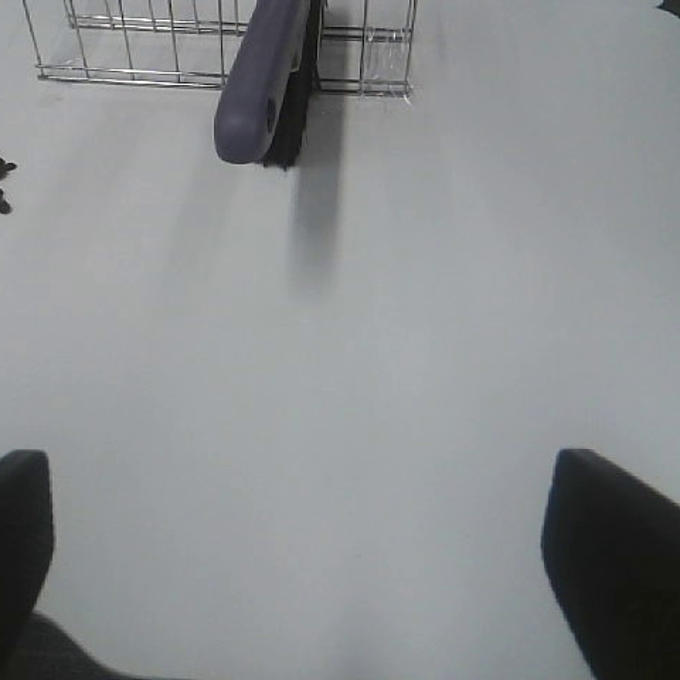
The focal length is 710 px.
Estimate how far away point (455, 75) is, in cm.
58.6
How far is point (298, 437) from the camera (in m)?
0.375
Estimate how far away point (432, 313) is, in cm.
42.9
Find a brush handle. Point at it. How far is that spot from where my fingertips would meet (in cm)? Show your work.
Where the fingertips would meet: pixel (300, 499), depth ≈ 12.0 cm
Brush handle: pixel (250, 102), depth ≈ 34.1 cm
Forward = object depth - fingertip depth = 34.1 - 12.0 = 22.1 cm
Right of the fingertips ≈ -2.4 cm
Down from the fingertips ≈ -13.3 cm
Distance = sqrt(forward^2 + right^2 + down^2) = sqrt(22.1^2 + (-2.4)^2 + (-13.3)^2) = 25.9 cm
